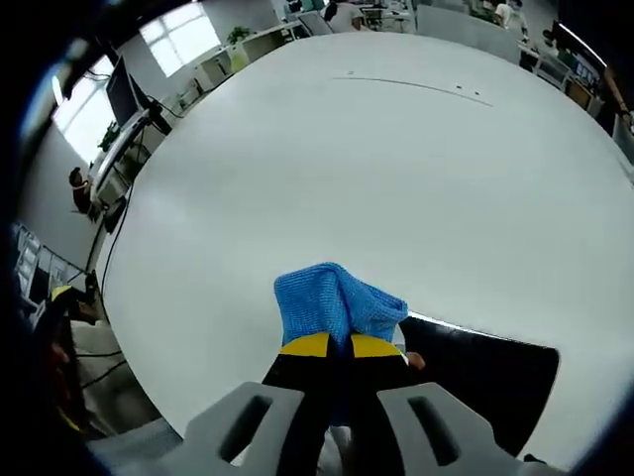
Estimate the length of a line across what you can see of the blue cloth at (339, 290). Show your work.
True size ~ 4.2 cm
Edges: (336, 264), (346, 340)
Size in the image = sqrt((346 - 336)**2 + (340 - 264)**2) = 77 px
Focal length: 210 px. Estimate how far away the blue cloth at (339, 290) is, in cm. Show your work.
Distance from the camera = focal length * true size / size in the image = 210 * 4.2 / 77 = 11.5 cm
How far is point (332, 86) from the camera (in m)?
0.272
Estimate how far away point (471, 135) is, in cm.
18.2
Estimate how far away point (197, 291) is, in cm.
17.3
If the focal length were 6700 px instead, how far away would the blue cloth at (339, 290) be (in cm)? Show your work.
Distance from the camera = focal length * true size / size in the image = 6700 * 4.2 / 77 = 365.5 cm
